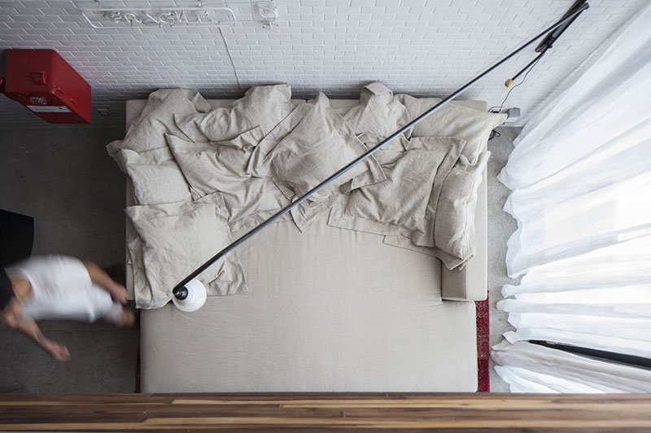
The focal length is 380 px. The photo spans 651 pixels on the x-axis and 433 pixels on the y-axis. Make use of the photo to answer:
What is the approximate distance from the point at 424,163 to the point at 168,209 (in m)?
1.37

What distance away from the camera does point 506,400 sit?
1207mm

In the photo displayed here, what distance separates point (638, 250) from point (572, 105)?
0.84 meters

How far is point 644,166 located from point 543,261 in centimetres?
88

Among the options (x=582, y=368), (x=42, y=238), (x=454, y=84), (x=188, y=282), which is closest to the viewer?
(x=188, y=282)

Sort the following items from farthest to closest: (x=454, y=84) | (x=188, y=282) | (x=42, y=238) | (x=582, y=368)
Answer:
(x=42, y=238)
(x=454, y=84)
(x=582, y=368)
(x=188, y=282)

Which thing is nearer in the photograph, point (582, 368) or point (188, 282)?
point (188, 282)

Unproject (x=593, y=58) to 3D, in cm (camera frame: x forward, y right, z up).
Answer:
(182, 128, 75)

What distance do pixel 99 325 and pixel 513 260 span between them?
280 centimetres

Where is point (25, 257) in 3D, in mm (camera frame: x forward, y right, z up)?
(2369, -1859, -255)

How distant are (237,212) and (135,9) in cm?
103

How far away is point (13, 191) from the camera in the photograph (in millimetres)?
2688

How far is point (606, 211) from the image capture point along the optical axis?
1.66 m

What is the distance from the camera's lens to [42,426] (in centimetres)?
103

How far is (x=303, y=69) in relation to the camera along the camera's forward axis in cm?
201

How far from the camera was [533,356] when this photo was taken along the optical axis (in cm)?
215

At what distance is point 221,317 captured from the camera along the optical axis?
2059 mm

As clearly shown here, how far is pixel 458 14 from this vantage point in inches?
64.9

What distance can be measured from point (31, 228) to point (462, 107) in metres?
2.75

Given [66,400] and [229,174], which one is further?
[229,174]

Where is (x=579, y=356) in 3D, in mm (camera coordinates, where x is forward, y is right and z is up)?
(1893, 1259, -691)

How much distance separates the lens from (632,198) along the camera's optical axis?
1482 millimetres

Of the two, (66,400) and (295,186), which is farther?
(295,186)
